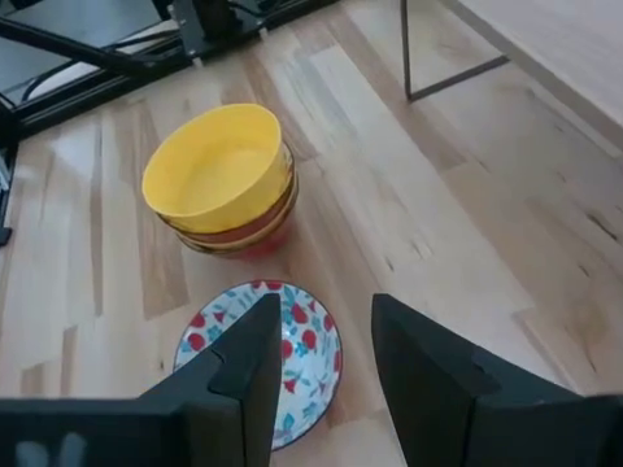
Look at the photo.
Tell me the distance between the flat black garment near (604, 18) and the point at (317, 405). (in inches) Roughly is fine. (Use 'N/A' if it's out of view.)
N/A
